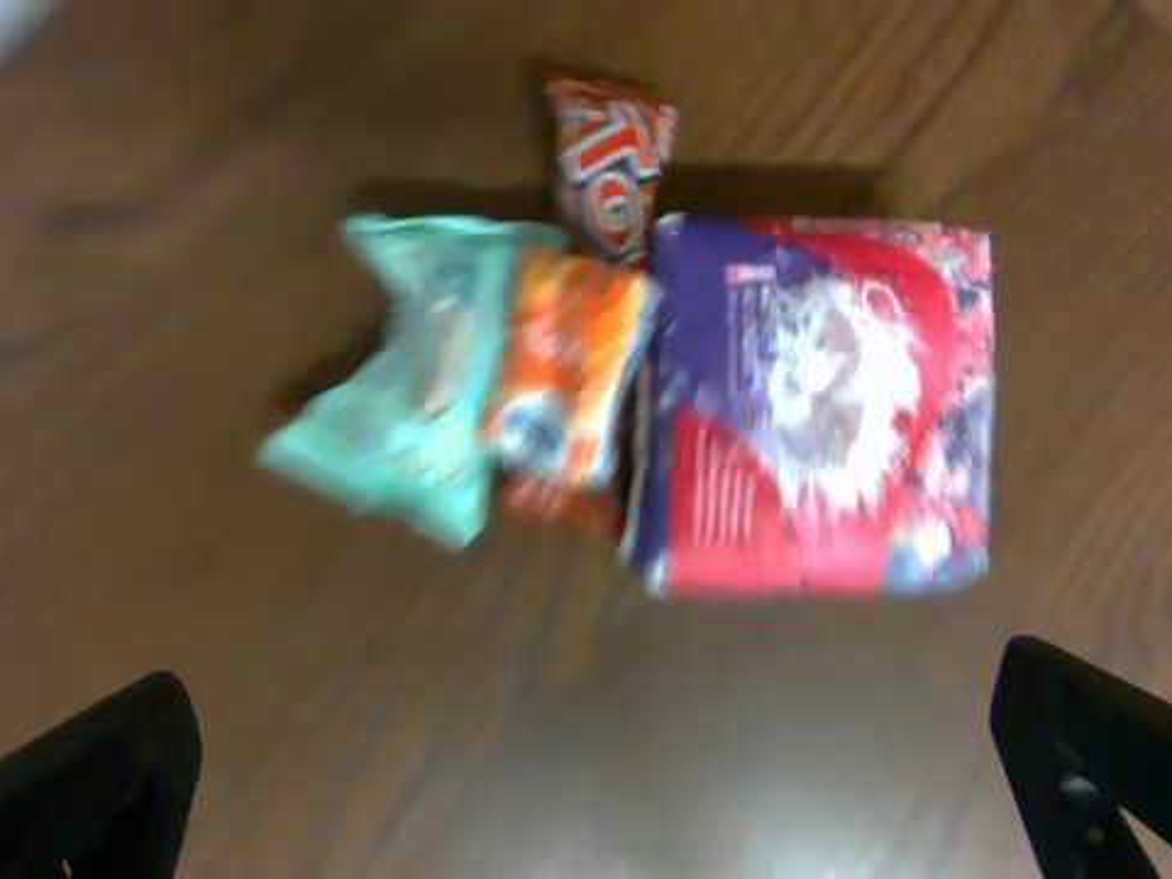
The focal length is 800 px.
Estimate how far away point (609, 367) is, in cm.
25.7
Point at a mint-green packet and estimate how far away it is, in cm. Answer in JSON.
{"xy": [421, 367], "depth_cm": 28.5}
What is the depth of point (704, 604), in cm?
32.1
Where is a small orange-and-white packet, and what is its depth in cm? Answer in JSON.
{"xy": [570, 343], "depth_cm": 25.9}
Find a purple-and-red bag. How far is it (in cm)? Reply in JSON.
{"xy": [821, 401], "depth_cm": 26.4}
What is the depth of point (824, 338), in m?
0.266
